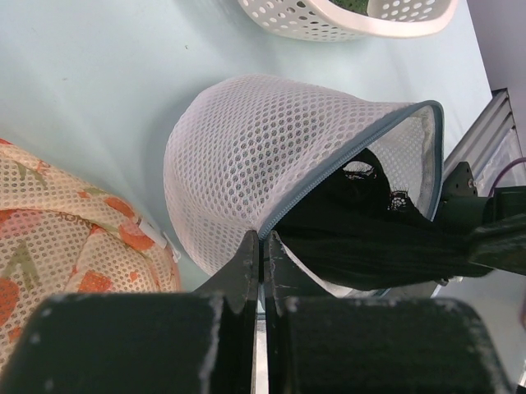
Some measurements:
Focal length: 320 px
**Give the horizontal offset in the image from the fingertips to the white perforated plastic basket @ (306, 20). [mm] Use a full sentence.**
The left/right gap between the gripper fingers and the white perforated plastic basket @ (306, 20) measures 33mm right.

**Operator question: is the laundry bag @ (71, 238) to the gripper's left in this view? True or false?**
true

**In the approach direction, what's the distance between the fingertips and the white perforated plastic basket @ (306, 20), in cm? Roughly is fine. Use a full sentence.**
Along where the gripper points, the separation between its tips and the white perforated plastic basket @ (306, 20) is 18cm.

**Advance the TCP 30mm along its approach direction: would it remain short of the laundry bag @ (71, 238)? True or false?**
false

